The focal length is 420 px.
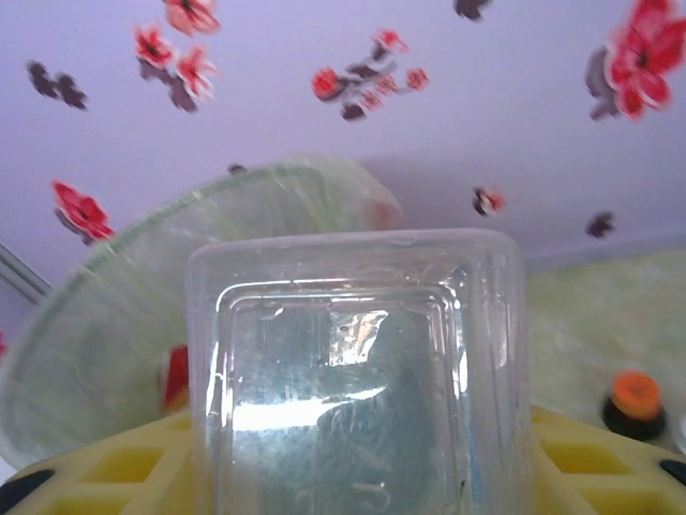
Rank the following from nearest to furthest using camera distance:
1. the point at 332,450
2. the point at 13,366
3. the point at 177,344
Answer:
1. the point at 332,450
2. the point at 13,366
3. the point at 177,344

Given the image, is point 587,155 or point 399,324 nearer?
point 399,324

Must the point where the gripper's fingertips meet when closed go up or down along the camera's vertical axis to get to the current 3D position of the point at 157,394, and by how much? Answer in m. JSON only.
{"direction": "down", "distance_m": 0.092}

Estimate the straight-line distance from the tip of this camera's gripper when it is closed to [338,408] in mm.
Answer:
33

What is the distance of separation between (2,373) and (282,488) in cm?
31.1

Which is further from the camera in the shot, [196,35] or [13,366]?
[196,35]

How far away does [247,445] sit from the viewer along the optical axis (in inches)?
2.48

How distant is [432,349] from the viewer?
64mm

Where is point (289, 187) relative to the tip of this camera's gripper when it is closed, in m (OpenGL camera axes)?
(-0.050, 0.097, -0.264)

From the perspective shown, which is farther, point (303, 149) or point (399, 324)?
point (303, 149)

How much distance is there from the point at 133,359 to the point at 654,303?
532mm

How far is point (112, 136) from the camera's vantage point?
52.3 cm

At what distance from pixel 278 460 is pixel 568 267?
0.542m

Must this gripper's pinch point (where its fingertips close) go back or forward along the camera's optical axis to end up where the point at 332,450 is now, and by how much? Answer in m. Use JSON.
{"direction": "back", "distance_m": 0.031}

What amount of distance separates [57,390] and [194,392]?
0.311 m

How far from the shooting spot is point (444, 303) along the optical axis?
0.065 meters

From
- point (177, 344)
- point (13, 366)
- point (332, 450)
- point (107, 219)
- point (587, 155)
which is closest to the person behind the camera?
point (332, 450)

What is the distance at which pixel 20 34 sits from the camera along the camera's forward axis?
454 millimetres

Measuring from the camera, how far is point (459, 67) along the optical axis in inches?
16.59

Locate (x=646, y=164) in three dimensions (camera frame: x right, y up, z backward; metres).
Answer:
(0.337, 0.105, -0.462)

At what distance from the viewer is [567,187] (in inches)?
19.38

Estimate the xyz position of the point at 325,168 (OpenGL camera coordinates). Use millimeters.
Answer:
(-15, 65, -307)

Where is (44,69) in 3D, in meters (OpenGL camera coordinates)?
(-0.348, 0.218, -0.476)

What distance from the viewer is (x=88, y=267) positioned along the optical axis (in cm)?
35.6

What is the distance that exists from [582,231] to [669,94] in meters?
0.175

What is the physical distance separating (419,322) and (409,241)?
1.3 centimetres

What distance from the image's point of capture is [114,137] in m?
0.524
